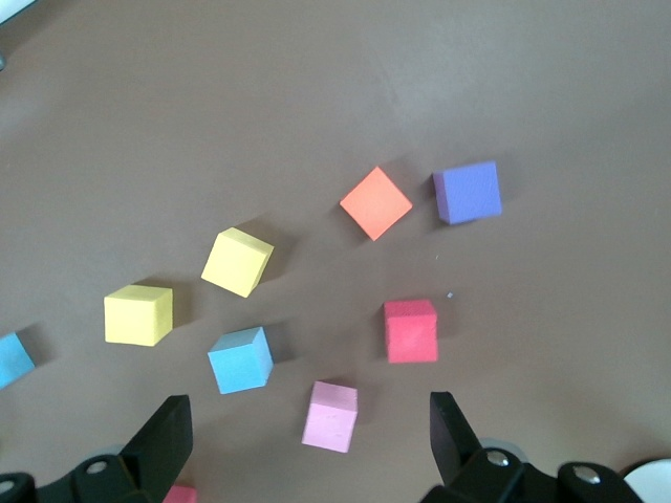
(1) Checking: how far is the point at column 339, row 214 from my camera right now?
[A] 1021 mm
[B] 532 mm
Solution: B
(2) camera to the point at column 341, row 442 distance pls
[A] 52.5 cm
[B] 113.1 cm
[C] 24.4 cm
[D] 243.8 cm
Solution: A
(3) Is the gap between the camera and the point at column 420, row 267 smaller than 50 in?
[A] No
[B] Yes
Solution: B
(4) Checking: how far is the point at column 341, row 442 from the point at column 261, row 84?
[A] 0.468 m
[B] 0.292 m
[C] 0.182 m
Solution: A
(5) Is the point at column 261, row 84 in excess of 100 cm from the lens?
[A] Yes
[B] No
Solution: B
